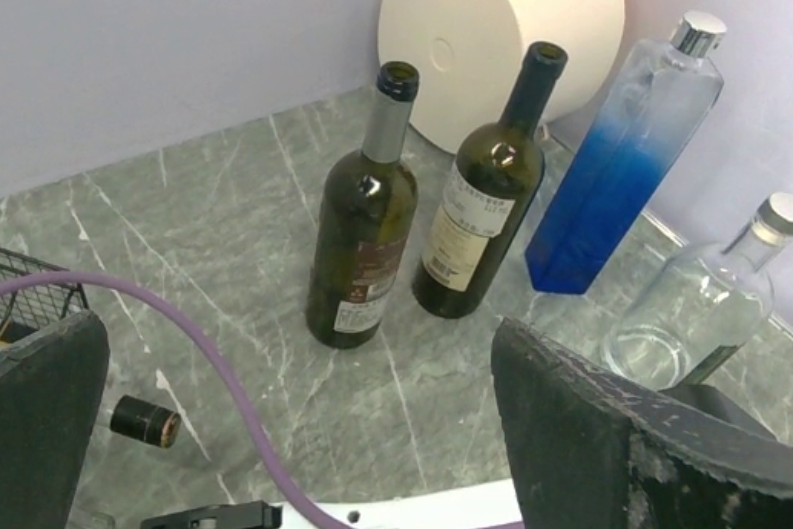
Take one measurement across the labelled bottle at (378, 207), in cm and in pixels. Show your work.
Physical size: about 7.0 cm
Opposite edges: (324, 192), (411, 216)
Size in the image = sqrt((411 - 324)^2 + (216 - 192)^2) = 90 px
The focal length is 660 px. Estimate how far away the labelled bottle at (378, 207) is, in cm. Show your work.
Distance = focal length * physical size / size in the image = 660 * 7.0 / 90 = 51.3 cm
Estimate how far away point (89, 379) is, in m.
0.13
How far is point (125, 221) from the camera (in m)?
0.71
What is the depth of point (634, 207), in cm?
60.8
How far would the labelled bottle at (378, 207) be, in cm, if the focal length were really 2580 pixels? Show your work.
Distance = focal length * physical size / size in the image = 2580 * 7.0 / 90 = 200.7 cm
